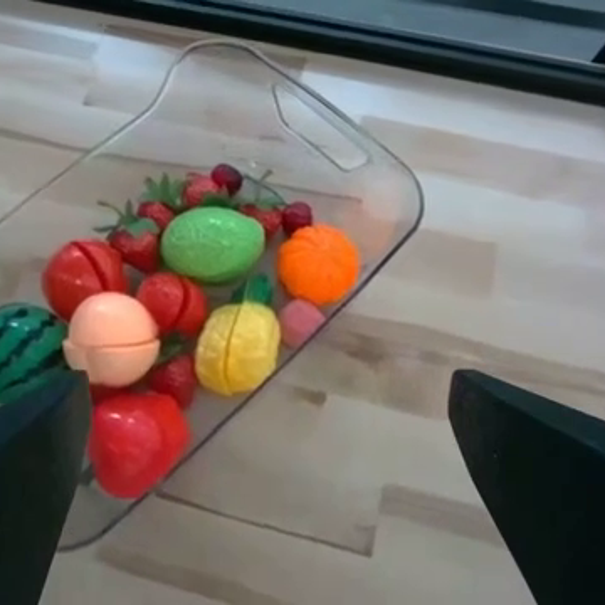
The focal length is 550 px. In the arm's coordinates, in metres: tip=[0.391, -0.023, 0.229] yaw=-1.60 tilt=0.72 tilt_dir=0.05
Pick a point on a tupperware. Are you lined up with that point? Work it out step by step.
Tupperware: at (347, 168)
Going straight down, the gripper lands at: (280, 467)
Error right in the image ≈ 0.054 m
Error up in the image ≈ 0.213 m
Image right, in the arm's axes = (cos(yaw), sin(yaw)) = (cos(-1.60), sin(-1.60)) = (-0.029, -1.000)
Image up, in the arm's axes = (-sin(yaw), cos(yaw)) = (1.000, -0.029)
Move = error right * image right + error up * image up = 0.054 * (-0.029, -1.000) + 0.213 * (1.000, -0.029) = (0.211, -0.060) m
Goal = tip + move = (0.391, -0.023) + (0.211, -0.060) = (0.602, -0.083) m
Length of the move = sqrt(0.211^2 + (-0.060)^2) = 0.219 m
Lined up (within 0.02 m)? 0.219 >= 0.02, so no
